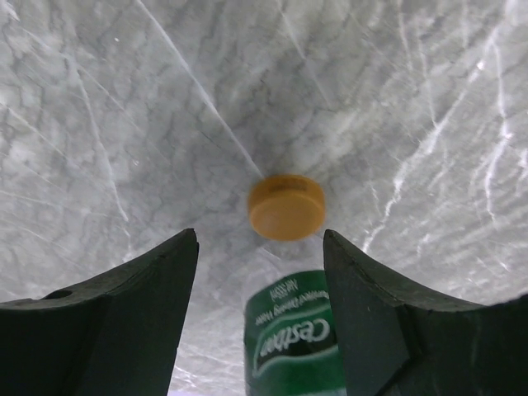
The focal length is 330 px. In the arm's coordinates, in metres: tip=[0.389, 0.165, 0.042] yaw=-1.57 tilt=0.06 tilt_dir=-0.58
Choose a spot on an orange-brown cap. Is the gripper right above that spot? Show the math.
Orange-brown cap: pixel (286, 207)
Spot straight below the gripper: (258, 206)
Gap right in the image ≈ 0.014 m
Gap up in the image ≈ 0.000 m
Image right, in the arm's axes = (cos(yaw), sin(yaw)) = (cos(-1.57), sin(-1.57)) = (0.001, -1.000)
Image up, in the arm's axes = (-sin(yaw), cos(yaw)) = (1.000, 0.001)
Move = gap right * image right + gap up * image up = 0.014 * (0.001, -1.000) + 0.000 * (1.000, 0.001) = (0.000, -0.014) m
New position = tip + move = (0.389, 0.165) + (0.000, -0.014) = (0.389, 0.151) m
Distance to move = sqrt(0.000^2 + (-0.014)^2) = 0.014 m
Lined up (within 0.02 m)? 0.014 < 0.02, so yes
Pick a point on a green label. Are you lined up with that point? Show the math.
Green label: pixel (293, 338)
Spot straight below the gripper: (258, 206)
Gap right in the image ≈ 0.014 m
Gap up in the image ≈ -0.026 m
Image right, in the arm's axes = (cos(yaw), sin(yaw)) = (cos(-1.57), sin(-1.57)) = (0.001, -1.000)
Image up, in the arm's axes = (-sin(yaw), cos(yaw)) = (1.000, 0.001)
Move = gap right * image right + gap up * image up = 0.014 * (0.001, -1.000) + (-0.026) * (1.000, 0.001) = (-0.026, -0.014) m
New position = tip + move = (0.389, 0.165) + (-0.026, -0.014) = (0.363, 0.151) m
Distance to move = sqrt((-0.026)^2 + (-0.014)^2) = 0.030 m
Lined up (within 0.02 m)? 0.030 >= 0.02, so no
